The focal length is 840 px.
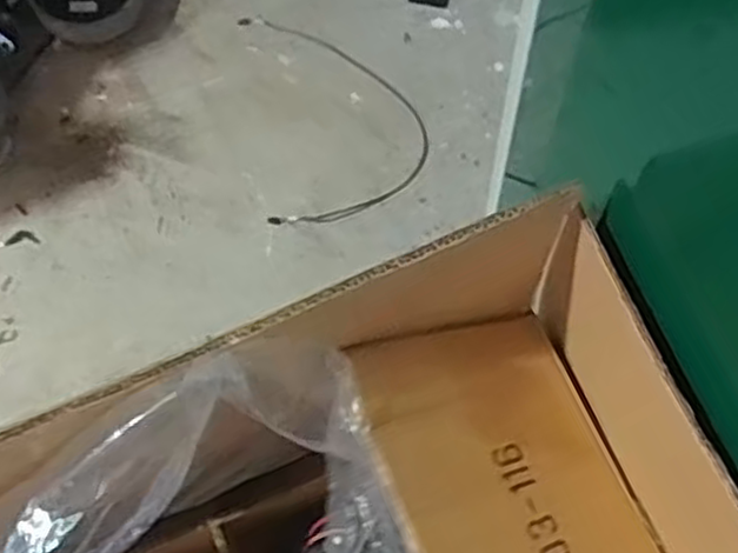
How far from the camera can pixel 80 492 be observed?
0.407m

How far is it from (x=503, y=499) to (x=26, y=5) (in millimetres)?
1046

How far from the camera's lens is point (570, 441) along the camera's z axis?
575 mm

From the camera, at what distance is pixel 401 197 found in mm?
1113

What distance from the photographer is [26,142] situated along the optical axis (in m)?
1.149

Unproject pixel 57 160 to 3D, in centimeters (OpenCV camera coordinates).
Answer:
(-41.2, -15.4, 114.8)

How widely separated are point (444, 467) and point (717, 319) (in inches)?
8.10

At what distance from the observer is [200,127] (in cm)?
116.3

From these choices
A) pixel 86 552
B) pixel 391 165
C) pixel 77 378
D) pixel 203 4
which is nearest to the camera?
pixel 86 552

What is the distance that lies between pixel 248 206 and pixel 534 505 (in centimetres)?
68.4

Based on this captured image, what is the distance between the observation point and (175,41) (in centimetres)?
122.0

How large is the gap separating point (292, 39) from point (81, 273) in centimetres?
44.3

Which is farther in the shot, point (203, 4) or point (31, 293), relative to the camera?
point (203, 4)

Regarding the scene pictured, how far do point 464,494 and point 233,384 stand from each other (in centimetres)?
17.8

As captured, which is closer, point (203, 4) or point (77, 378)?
point (77, 378)

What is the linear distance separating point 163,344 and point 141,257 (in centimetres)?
12.3

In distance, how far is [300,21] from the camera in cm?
123.4

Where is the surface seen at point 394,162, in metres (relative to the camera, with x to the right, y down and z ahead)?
(0.036, -0.154, 1.136)

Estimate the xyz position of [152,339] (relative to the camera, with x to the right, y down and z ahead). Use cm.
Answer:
(-26.2, 7.7, 103.9)

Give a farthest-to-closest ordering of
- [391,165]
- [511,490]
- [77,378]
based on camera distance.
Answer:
[391,165] > [77,378] > [511,490]

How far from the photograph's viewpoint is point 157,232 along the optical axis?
1.100 meters

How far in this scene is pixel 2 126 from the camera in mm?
1137
